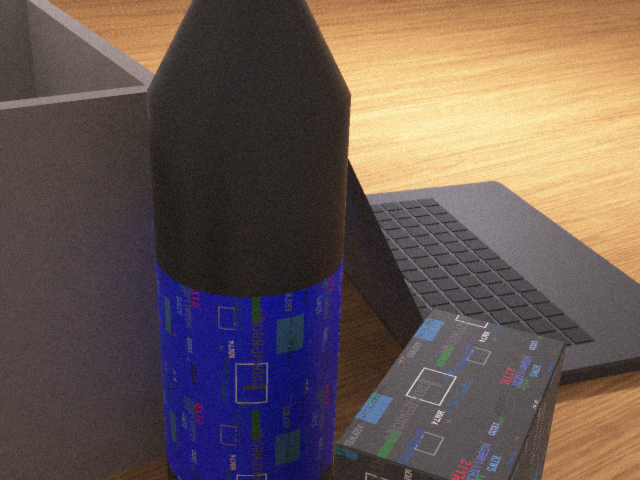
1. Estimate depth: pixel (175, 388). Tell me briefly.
Pixel (175, 388) has a depth from the camera of 41.1 centimetres.
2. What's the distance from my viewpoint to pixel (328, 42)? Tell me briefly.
Pixel (328, 42) lies at roughly 146.1 centimetres from the camera.
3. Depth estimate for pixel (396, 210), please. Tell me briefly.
The scene depth at pixel (396, 210) is 81.4 centimetres.
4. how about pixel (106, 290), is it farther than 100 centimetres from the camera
no
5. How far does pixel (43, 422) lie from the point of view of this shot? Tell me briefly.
Pixel (43, 422) has a depth from the camera of 45.8 centimetres.
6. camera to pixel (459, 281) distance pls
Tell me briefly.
Along the camera's viewing axis, pixel (459, 281) is 69.0 centimetres out.
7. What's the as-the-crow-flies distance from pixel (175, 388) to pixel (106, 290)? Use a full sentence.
In the real scene, pixel (175, 388) and pixel (106, 290) are separated by 7.0 centimetres, point to point.
